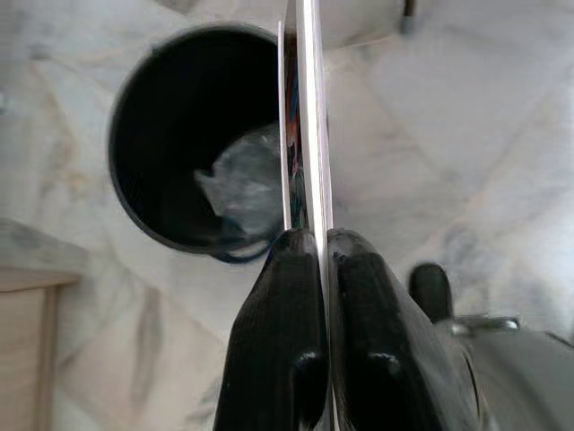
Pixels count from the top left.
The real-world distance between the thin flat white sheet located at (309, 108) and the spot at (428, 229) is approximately 0.631 metres.
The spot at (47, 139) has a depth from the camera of 0.885 metres.
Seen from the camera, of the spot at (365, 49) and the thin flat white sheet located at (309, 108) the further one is the spot at (365, 49).
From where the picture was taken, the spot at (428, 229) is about 0.679 metres away.
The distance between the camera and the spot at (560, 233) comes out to 0.635 metres.
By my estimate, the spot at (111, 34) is 0.872 metres from the camera.
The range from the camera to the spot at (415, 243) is 0.681 metres.
